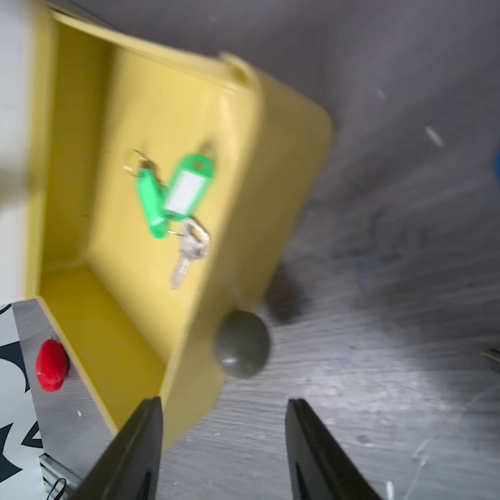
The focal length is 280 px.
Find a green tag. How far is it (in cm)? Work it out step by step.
Pixel: (194, 172)
Endpoints: (171, 179), (202, 195)
Span in the image = √((202 − 171)² + (195 − 179)²) = 35 px
Actual span ≈ 2.0 cm
Depth = focal length × actual span ÷ span in the image = 280 × 2.0 ÷ 35 = 16.0 cm
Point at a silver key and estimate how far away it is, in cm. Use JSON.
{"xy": [194, 238], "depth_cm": 18.1}
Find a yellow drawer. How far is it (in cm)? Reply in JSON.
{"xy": [124, 94], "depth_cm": 20.6}
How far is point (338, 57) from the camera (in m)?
0.111
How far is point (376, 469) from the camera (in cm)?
12.3
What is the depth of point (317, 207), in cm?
12.6
